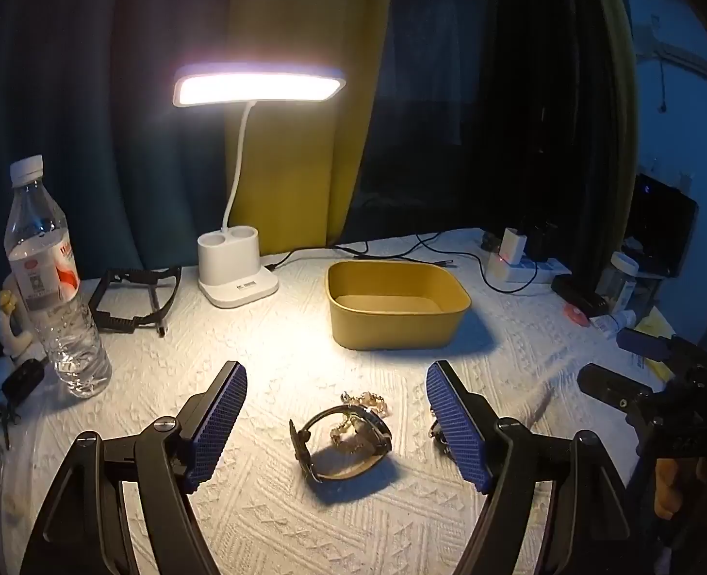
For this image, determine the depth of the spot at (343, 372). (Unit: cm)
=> 29.1 cm
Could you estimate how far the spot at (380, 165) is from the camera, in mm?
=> 587 mm
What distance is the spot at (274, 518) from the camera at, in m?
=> 0.154 m
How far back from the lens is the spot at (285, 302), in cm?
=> 38.7 cm
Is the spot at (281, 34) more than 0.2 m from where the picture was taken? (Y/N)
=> Y
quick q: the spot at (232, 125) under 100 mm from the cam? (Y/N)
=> N
